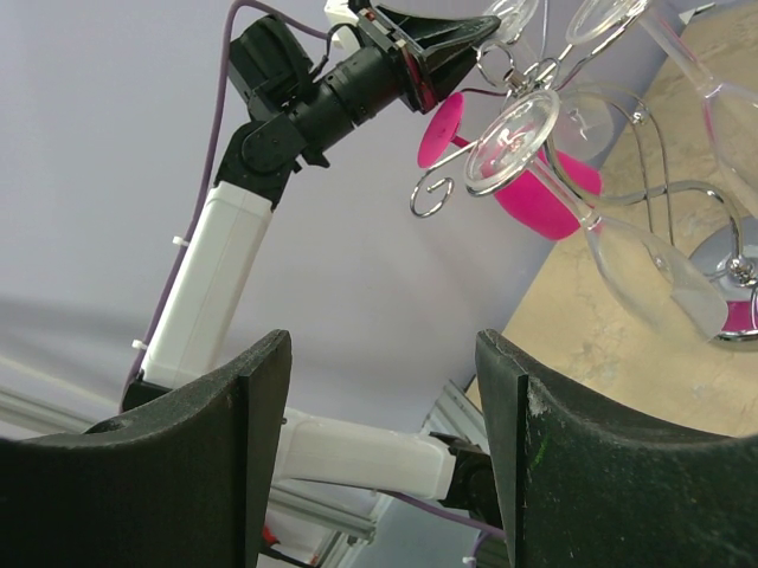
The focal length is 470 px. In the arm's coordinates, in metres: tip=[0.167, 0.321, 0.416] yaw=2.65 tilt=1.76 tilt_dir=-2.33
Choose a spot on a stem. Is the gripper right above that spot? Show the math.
Stem: at (651, 20)
Spot straight below the gripper: right of the picture
Gap right in the picture ≈ 0.150 m, after correcting for the viewing angle (in raw pixels, the point is left of the landing spot)
Gap up in the picture ≈ 0.165 m
Picture right, in the arm's axes = (cos(yaw), sin(yaw)) = (cos(2.65), sin(2.65)) = (-0.882, 0.472)
Picture up, in the arm's axes = (-sin(yaw), cos(yaw)) = (-0.472, -0.882)
Move = gap right * picture right + gap up * picture up = 0.150 * (-0.882, 0.472) + 0.165 * (-0.472, -0.882) = (-0.210, -0.075) m
Target = tip + move = (0.167, 0.321) + (-0.210, -0.075) = (-0.043, 0.246) m
Length of the move = sqrt((-0.210)^2 + (-0.075)^2) = 0.223 m
Lined up (within 0.02 m)? 0.223 >= 0.02, so no
